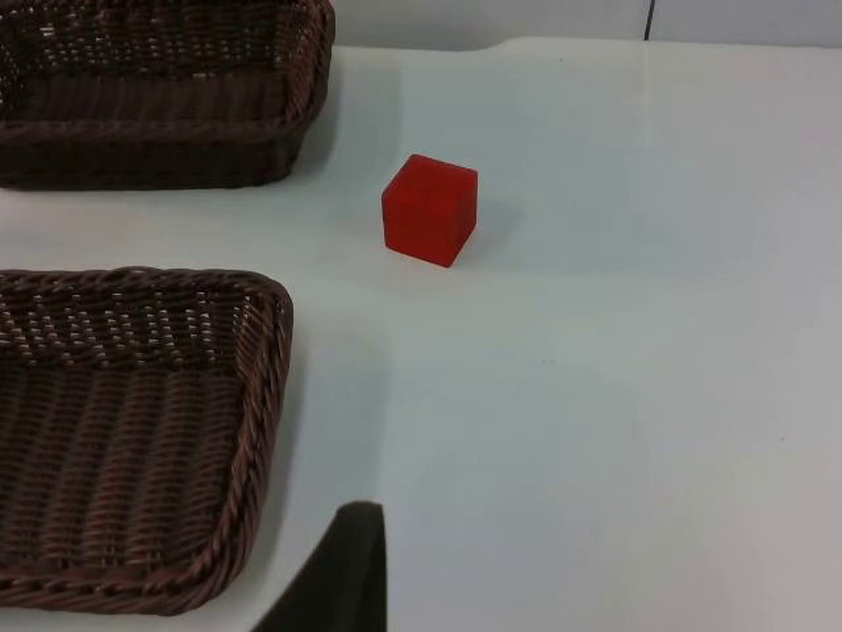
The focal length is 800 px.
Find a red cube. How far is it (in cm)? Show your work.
Location: (430, 210)
Edges: (415, 258), (442, 161)
Size in pixels = sqrt((442 - 415)^2 + (258 - 161)^2) = 101 px
Real size: about 6.7 cm
Distance = focal length * real size / size in pixels = 800 * 6.7 / 101 = 53.1 cm
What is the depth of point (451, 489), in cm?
43.2
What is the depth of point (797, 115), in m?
0.636
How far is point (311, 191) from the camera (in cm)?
59.9
